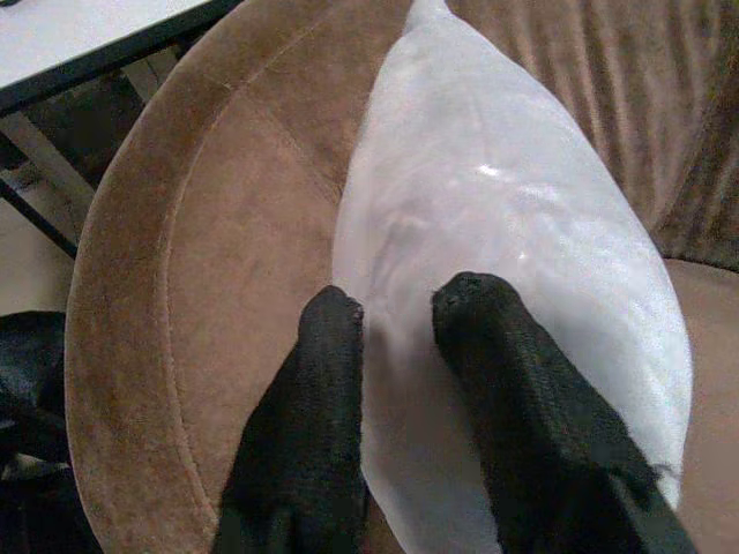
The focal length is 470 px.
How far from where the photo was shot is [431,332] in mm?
110

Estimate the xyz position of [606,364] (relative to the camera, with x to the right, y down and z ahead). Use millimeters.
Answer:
(52, 19, 108)

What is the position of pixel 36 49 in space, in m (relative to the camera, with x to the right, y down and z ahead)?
(-0.327, -0.223, 0.459)

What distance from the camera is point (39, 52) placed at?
45.2 cm

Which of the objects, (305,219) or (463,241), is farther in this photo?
(305,219)

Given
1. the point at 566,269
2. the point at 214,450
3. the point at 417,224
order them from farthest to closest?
1. the point at 214,450
2. the point at 417,224
3. the point at 566,269

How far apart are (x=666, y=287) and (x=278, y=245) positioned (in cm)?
30.4

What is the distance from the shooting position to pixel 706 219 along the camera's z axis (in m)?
0.558

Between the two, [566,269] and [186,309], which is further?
[186,309]

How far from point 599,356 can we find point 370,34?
1.288 feet

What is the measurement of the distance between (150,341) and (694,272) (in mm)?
622

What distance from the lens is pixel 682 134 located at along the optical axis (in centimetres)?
50.2

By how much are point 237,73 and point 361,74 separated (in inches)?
4.19

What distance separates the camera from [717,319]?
551 mm

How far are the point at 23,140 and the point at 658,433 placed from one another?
1479 mm

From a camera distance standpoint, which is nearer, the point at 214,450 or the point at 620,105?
the point at 214,450

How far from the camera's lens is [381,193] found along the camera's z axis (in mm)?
176

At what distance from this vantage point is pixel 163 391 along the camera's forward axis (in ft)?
1.042

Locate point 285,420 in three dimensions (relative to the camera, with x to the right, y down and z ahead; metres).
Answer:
(-0.012, 0.019, 0.065)

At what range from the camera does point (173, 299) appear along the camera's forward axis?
1.099 feet

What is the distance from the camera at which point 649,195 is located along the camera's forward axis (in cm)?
54.6

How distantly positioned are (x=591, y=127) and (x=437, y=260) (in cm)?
44.0

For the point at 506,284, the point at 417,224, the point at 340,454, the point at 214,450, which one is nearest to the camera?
the point at 340,454
